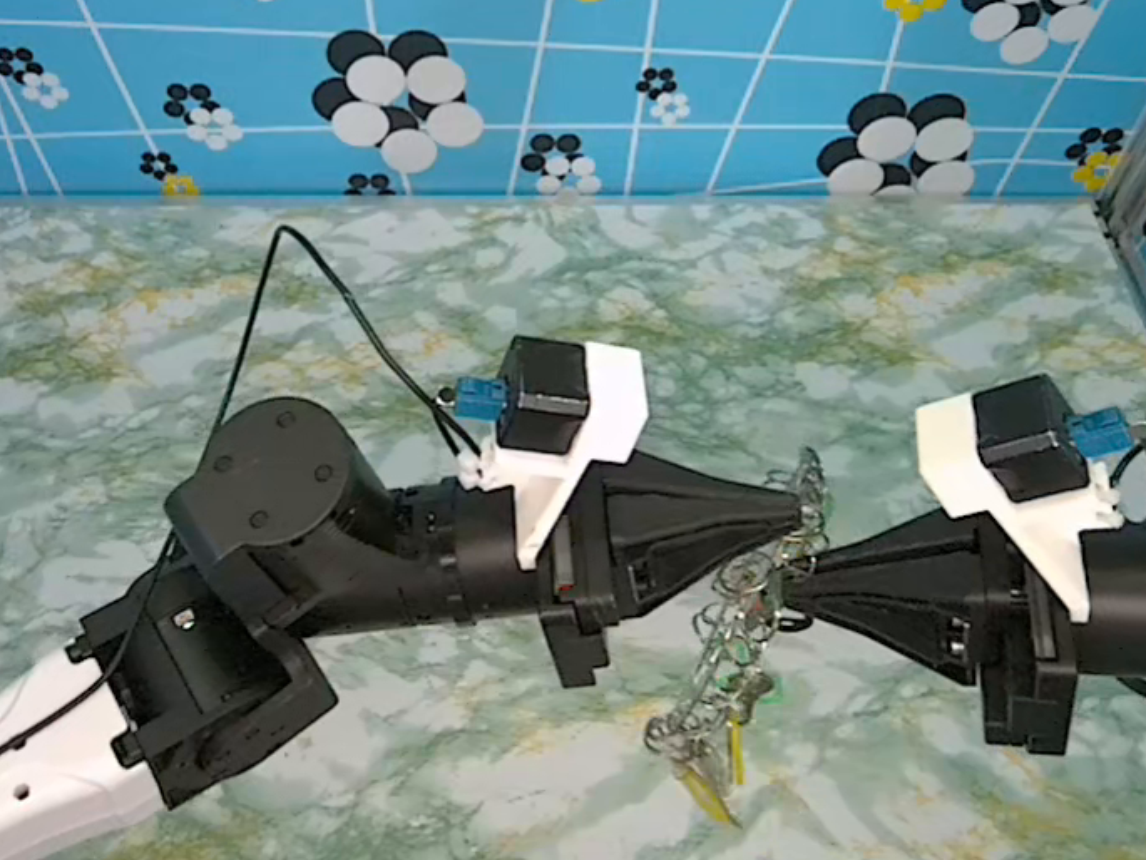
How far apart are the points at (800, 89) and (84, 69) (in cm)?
66.7
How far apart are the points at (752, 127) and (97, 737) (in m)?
0.915
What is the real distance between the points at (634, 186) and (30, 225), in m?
0.605
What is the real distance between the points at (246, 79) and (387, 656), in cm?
54.9
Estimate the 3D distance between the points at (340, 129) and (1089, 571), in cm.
87.9
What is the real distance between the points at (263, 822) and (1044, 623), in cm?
59.0
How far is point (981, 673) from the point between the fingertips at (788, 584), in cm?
8.0
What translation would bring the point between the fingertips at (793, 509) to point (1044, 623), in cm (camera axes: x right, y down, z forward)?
7.8, 3.4, -4.1
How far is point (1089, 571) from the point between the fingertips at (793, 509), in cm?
10.5
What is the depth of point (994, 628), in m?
0.456
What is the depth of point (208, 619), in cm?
49.0
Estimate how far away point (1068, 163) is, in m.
1.223
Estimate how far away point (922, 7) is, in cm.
109.2
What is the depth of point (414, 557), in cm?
47.8
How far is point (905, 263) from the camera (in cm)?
117.6
